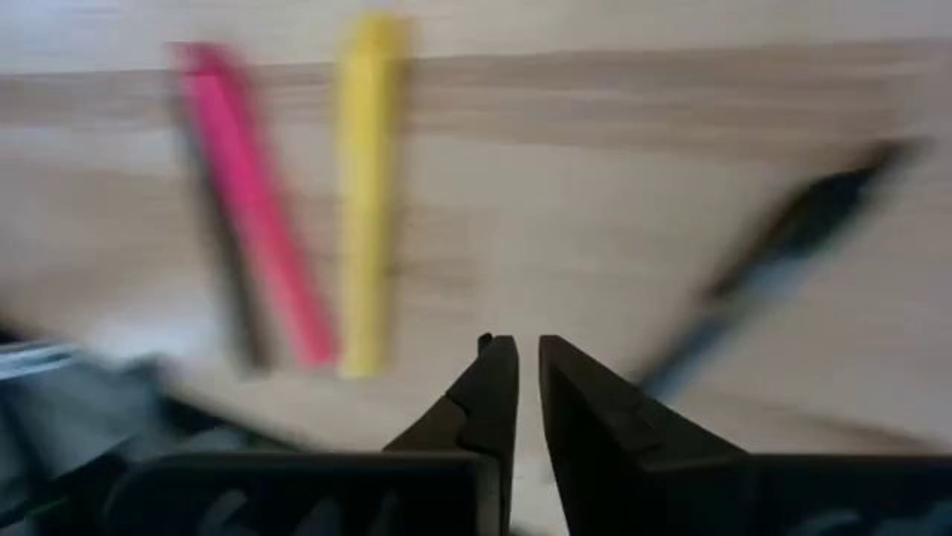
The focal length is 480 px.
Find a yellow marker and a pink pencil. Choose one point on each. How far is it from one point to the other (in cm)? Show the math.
Yellow marker: pixel (368, 69), depth ≈ 14.1 cm
Pink pencil: pixel (213, 81), depth ≈ 17.3 cm
Offset across the image ≈ 6.4 cm
Depth offset = 17.3 − 14.1 = 3.2 cm
Straight-line distance = √(offset across the image² + depth offset²) = √(6.4² + 3.2²) = 7.2 cm
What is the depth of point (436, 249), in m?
0.160
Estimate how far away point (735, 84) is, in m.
0.107
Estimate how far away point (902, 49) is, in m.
0.093
